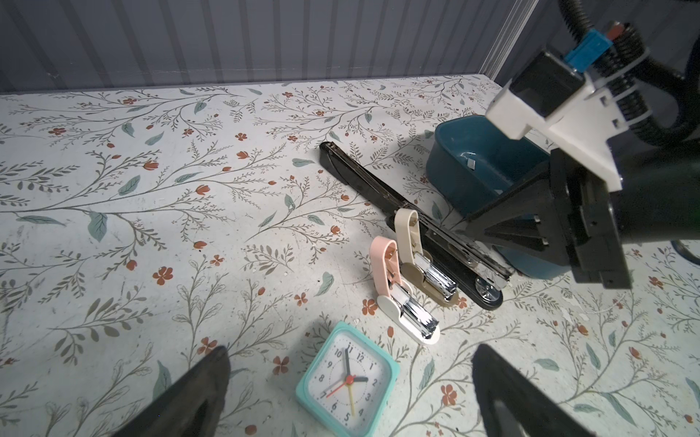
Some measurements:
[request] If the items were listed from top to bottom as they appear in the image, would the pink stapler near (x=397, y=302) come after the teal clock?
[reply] no
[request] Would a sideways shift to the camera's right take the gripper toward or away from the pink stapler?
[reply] toward
